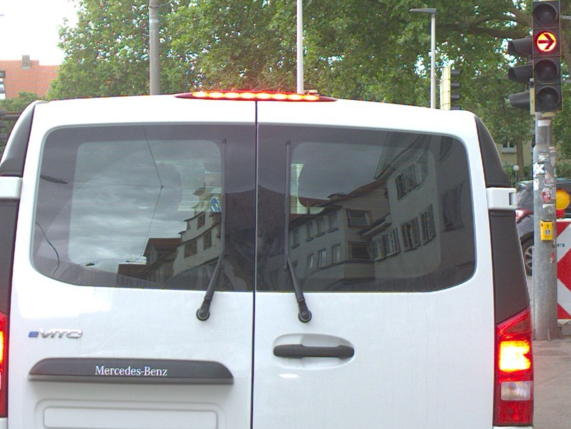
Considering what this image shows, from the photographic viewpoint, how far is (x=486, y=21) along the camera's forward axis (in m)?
49.1

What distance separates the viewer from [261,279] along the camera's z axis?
548 cm

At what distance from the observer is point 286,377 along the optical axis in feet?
17.8

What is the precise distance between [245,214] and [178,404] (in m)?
0.61

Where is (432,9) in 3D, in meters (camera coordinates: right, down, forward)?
(3.44, -4.75, 41.98)

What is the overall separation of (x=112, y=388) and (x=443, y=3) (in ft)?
122

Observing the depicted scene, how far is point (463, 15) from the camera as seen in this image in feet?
162

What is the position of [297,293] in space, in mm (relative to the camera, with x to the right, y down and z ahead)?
(38, 236, 5418)

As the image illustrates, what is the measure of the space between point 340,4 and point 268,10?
4751 mm

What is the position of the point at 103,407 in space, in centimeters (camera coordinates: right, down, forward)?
(-56, 59, 546)

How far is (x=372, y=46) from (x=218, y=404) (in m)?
49.4

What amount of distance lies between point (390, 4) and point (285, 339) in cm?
4508

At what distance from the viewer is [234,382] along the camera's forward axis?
5.43m

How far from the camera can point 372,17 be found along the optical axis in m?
51.5

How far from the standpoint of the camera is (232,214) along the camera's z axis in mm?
5386

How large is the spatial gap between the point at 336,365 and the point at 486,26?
147 ft

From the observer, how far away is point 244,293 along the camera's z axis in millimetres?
5482

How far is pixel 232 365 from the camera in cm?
544
